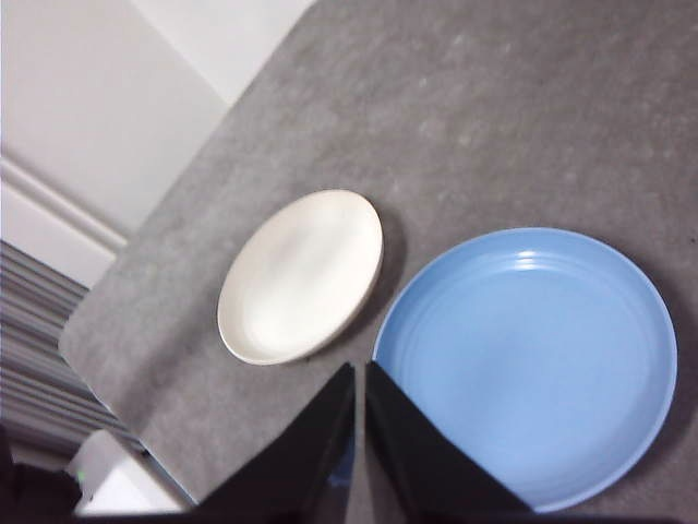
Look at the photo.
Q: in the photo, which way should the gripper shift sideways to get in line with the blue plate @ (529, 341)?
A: right
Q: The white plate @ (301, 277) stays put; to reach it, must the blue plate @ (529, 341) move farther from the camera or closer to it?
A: farther
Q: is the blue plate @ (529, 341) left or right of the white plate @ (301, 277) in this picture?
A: right
